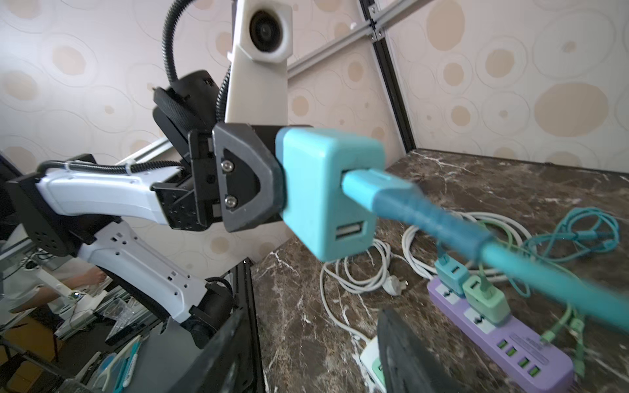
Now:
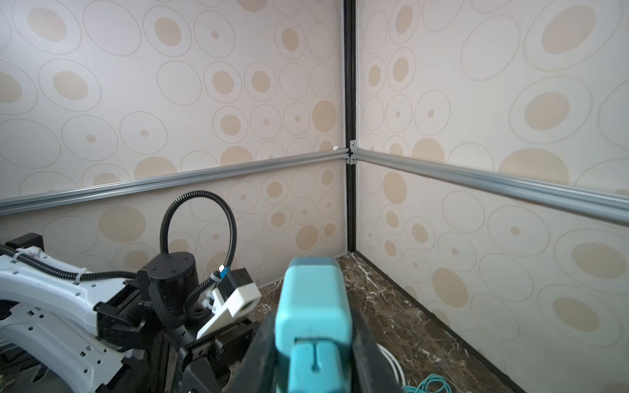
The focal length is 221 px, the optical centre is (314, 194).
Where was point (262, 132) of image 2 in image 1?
hidden
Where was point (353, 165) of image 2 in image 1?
[382, 40]
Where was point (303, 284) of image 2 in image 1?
moved
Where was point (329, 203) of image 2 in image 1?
[368, 102]
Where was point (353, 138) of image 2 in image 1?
[371, 3]
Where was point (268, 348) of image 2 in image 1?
on the gripper
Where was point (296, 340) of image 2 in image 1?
moved
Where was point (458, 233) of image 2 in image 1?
[569, 12]
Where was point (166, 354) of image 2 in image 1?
[250, 289]
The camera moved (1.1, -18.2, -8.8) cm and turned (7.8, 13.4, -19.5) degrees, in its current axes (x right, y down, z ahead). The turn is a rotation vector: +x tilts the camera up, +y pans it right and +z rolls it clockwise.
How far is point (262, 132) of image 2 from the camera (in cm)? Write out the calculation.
Match in image 1: hidden, so can't triangulate
Depth by eye ≈ 73.5 cm
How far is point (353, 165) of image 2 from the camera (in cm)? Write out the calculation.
Match in image 1: (382, 40)
Lens distortion: small, but non-square pixels can throw off triangulation
Depth by eye ≈ 90.4 cm
